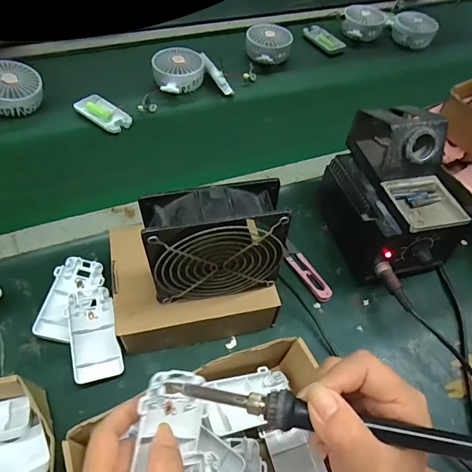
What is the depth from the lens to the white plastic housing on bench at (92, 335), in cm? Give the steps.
Edge pixels: (83, 291), (100, 380)
True span parallel to the image plane ≈ 9.3 cm
Span in the image = √((100 - 83)² + (380 - 291)²) = 91 px
Focal length ≈ 390 px
Depth = focal length · true span / span in the image = 390 · 9.3 / 91 = 39.9 cm
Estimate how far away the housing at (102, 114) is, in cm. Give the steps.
Edge pixels: (82, 99), (128, 128)
True span parallel to the image plane ≈ 8.6 cm
Span in the image = √((128 - 82)² + (128 - 99)²) = 54 px
Depth = focal length · true span / span in the image = 390 · 8.6 / 54 = 62.1 cm
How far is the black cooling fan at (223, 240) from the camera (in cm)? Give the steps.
Edge pixels: (141, 241), (290, 219)
True span parallel to the image plane ≈ 13.6 cm
Span in the image = √((290 - 141)² + (241 - 219)²) = 151 px
Depth = focal length · true span / span in the image = 390 · 13.6 / 151 = 35.1 cm
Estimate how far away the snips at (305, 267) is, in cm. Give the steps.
Edge pixels: (285, 244), (330, 299)
True span parallel to the image plane ≈ 8.6 cm
Span in the image = √((330 - 285)² + (299 - 244)²) = 71 px
Depth = focal length · true span / span in the image = 390 · 8.6 / 71 = 47.2 cm
